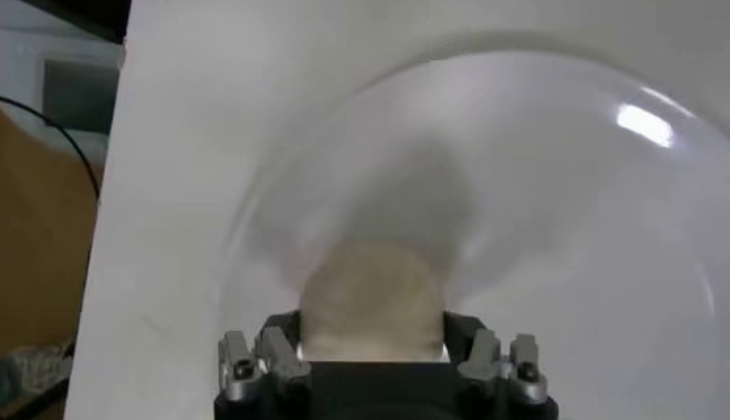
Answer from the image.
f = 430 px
- Tell me how far into the scene the bun at (371, 303) sits, measured from the camera. Reply in plain English.
- The camera is 22.7 centimetres from the bun at (371, 303).
- Straight-line distance, the bun at (371, 303) to the spot at (281, 163)? Reply in plain English.
- Around 9.0 centimetres.
- What's the z-distance of the spot at (636, 76) from the camera? Reply in plain English.
- It's roughly 25.3 centimetres from the lens.
- Which one is closer up, the spot at (28, 142) or the spot at (359, 222)? Reply in plain English.
- The spot at (359, 222) sits closer.
